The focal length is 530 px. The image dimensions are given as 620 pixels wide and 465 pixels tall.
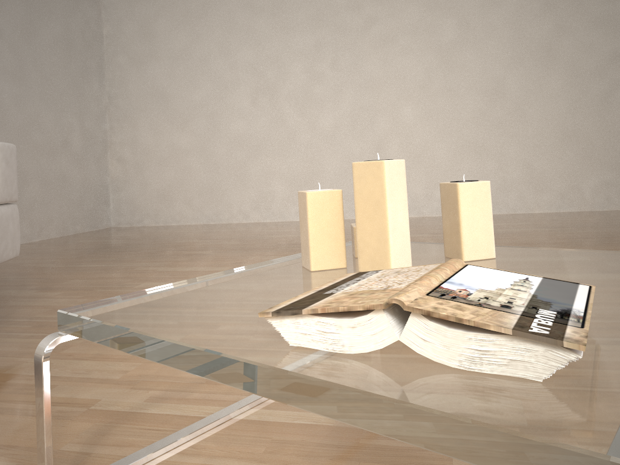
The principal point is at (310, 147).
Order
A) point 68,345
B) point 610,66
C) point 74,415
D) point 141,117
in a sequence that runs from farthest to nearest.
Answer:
point 141,117 → point 610,66 → point 68,345 → point 74,415

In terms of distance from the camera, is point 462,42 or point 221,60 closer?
point 462,42

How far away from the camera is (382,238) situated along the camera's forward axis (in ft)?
2.78

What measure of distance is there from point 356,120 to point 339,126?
15cm

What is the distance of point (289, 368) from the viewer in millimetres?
463

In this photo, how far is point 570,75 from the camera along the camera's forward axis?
4.11 m

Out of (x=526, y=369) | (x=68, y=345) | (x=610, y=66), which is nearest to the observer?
(x=526, y=369)

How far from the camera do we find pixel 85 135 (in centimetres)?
486

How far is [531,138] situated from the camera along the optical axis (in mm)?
4172

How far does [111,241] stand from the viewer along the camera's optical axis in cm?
388

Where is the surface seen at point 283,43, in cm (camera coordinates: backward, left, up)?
(-473, 24, 93)

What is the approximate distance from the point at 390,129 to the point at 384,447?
12.3 feet

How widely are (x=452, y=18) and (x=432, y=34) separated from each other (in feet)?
0.67

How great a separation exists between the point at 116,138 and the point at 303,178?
1924 mm

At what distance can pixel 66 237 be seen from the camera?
4.36 meters

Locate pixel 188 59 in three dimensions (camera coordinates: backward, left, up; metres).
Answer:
(-4.97, 1.14, 0.83)

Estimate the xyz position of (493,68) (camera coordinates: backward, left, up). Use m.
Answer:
(-4.26, -1.47, 0.64)

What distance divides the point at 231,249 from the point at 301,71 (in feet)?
6.80

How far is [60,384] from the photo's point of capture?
1128mm

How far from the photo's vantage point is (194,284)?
33.6 inches

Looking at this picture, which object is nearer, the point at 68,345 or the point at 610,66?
the point at 68,345

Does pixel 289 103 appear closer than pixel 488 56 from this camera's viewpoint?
No

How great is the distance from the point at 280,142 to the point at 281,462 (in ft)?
13.0
